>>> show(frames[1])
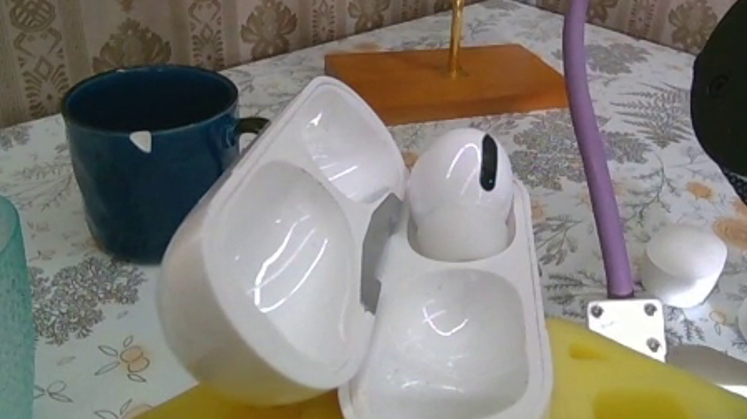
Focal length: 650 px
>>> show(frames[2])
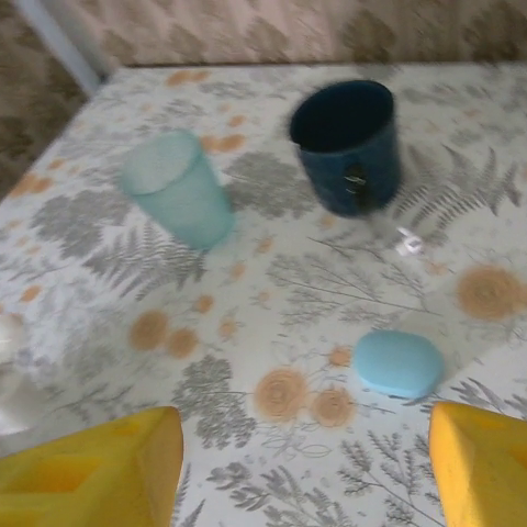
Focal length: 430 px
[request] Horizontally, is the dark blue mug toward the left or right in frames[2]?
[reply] right
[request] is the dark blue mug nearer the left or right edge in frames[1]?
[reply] left
